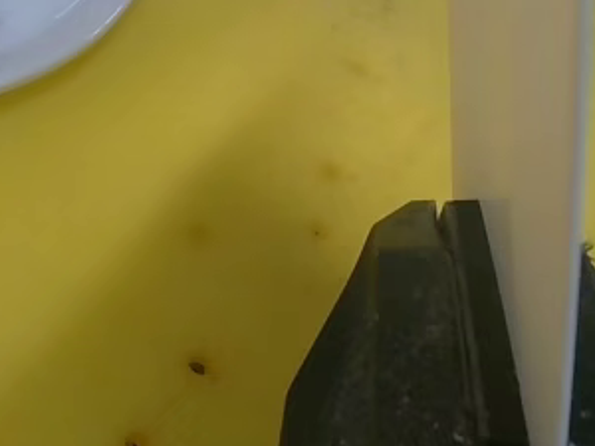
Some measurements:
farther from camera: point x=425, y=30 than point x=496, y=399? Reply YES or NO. YES
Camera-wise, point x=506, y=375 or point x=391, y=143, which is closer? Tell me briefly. Looks like point x=506, y=375.
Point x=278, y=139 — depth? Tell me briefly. Around 15.7 cm.
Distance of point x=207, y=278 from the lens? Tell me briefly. Roughly 13.2 cm.
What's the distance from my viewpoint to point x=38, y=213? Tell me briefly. It's 12.7 cm away.
